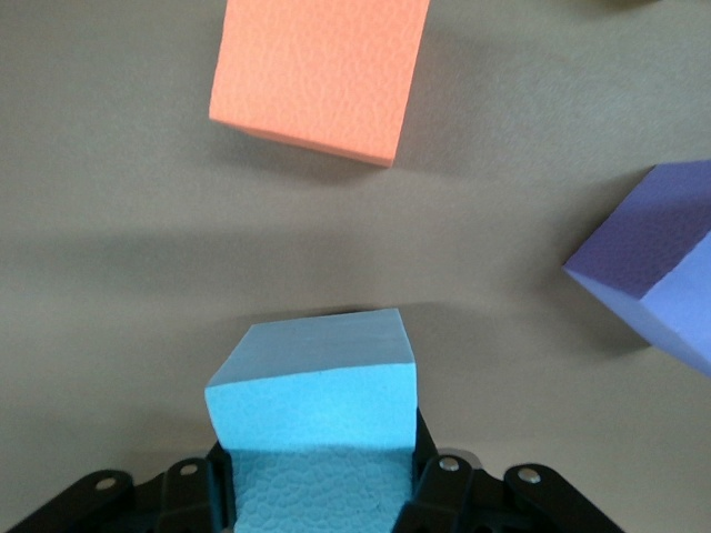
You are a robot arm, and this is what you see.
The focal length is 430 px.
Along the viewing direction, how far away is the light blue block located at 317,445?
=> around 122 mm
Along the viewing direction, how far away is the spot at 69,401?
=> around 224 mm
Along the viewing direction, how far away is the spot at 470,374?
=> around 208 mm
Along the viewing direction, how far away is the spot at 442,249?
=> around 198 mm
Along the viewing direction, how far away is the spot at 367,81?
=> around 128 mm
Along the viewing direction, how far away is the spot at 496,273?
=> around 198 mm
